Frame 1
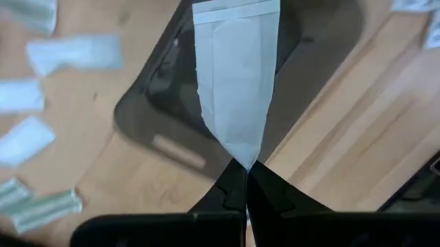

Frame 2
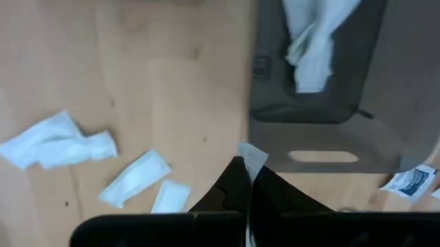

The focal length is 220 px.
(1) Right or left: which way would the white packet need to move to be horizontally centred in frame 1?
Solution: right
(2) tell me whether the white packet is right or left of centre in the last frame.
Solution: right
